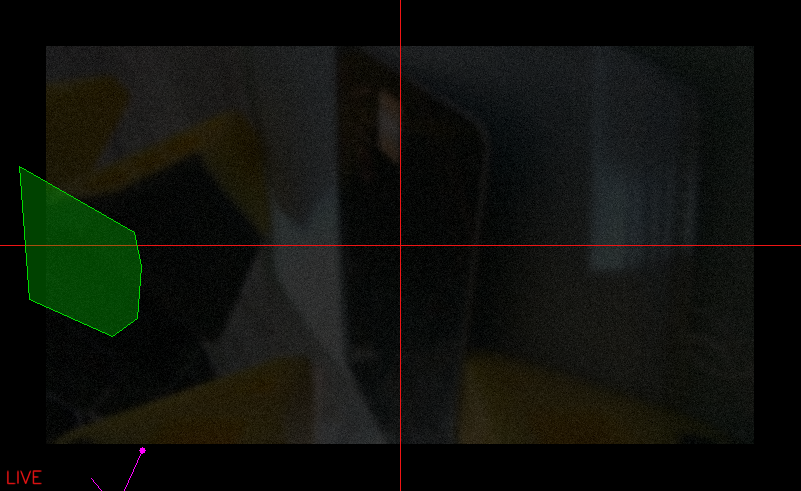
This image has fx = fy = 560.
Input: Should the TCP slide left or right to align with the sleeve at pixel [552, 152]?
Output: Right
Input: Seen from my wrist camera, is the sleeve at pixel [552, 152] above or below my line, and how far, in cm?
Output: 4 centimeters up
